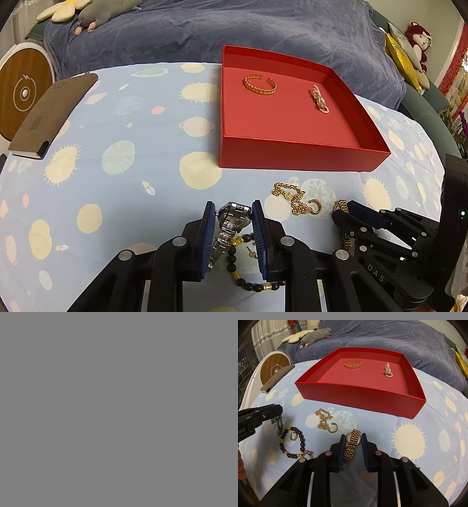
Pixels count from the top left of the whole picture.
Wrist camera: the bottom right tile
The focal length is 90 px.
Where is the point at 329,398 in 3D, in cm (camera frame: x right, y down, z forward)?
(-4.4, -2.7, 15.8)

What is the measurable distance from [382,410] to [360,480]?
0.374ft

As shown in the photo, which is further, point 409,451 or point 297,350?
point 297,350

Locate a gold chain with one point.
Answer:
(323,419)

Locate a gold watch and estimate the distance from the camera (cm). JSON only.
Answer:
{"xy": [352, 446], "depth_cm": 11.5}

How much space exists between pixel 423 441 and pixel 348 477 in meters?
0.132

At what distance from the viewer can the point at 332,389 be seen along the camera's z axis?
0.446 ft

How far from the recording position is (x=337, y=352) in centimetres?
27.2

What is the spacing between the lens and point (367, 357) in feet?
0.913

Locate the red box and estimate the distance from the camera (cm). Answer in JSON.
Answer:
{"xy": [360, 394], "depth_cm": 12.9}

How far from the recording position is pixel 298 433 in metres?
0.133

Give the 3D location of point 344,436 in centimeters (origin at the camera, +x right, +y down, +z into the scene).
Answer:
(-1.1, 3.1, 11.3)

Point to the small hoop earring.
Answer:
(293, 436)

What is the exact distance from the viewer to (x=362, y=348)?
25.4 centimetres

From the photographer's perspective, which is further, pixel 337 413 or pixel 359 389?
pixel 337 413

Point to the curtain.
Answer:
(269, 335)

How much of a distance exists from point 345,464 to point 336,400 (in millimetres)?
108

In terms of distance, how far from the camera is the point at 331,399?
0.159 metres

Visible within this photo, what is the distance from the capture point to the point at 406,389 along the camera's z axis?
0.178 m

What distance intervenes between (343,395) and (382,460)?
110 millimetres

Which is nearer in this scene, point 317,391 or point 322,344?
point 317,391

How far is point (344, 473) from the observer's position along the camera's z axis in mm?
97

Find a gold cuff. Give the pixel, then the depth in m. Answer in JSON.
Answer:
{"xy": [353, 363], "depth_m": 0.267}
